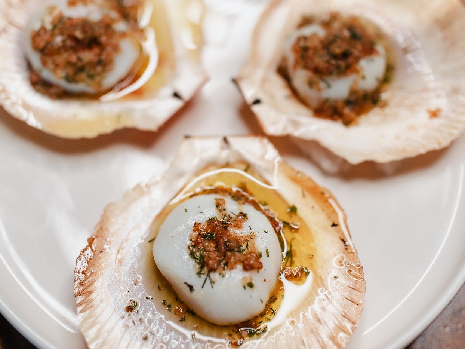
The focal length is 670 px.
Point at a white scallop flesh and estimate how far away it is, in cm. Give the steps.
Pixel: (227, 283)
Edge pixels: (168, 214), (264, 308)
Apparent size = √((264 − 168)² + (308 − 214)²) = 134 px
Physical size ≈ 4.4 cm
Depth = focal length × physical size / apparent size = 670 × 4.4 / 134 = 22.0 cm
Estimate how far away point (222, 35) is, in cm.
27.3
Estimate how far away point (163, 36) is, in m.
0.272
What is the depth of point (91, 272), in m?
0.224
